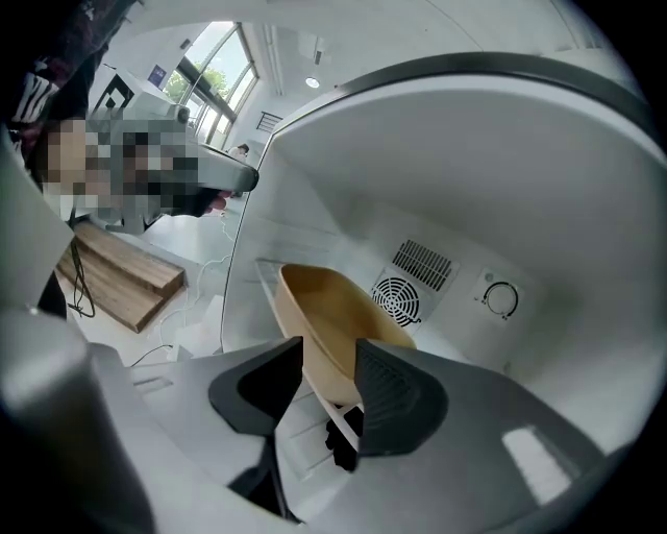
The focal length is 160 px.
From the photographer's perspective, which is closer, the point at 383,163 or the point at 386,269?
the point at 383,163

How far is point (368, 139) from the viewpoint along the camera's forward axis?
96mm

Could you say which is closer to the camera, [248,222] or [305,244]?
[248,222]

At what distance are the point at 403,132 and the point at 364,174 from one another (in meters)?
0.10

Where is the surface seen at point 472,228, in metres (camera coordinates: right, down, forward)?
(0.161, -0.039, 0.144)

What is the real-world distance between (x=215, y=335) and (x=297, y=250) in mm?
322

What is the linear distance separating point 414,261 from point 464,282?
0.08 metres

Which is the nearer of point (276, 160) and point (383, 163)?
point (383, 163)

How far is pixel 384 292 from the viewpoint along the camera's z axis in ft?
0.82

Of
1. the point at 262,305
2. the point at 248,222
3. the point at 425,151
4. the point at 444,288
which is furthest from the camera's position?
the point at 262,305

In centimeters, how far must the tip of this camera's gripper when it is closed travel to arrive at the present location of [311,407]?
26.9

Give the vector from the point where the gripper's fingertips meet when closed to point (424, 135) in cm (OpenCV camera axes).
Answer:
(5.7, -12.2, -4.3)

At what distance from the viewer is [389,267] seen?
260 mm

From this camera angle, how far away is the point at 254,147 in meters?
5.12

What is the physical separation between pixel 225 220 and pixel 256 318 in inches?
99.19

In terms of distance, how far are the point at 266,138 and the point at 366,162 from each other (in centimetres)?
743.6

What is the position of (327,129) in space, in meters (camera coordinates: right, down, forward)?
(-0.004, -0.109, 0.106)

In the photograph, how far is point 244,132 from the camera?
4.42 meters

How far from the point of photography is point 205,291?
4.006ft

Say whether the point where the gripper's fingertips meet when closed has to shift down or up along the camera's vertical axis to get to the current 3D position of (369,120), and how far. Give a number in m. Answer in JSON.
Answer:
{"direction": "up", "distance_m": 0.139}

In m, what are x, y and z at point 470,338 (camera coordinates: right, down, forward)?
(0.182, 0.099, 0.156)

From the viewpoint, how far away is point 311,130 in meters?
0.12

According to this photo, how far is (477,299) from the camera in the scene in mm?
159

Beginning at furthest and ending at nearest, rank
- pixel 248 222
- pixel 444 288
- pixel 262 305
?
pixel 262 305
pixel 248 222
pixel 444 288

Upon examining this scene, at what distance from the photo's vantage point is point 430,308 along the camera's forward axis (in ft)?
0.67

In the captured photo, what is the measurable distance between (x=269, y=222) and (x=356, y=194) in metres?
0.17

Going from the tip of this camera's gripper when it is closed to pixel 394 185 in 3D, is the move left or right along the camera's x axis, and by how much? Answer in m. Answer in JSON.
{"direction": "right", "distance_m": 0.078}
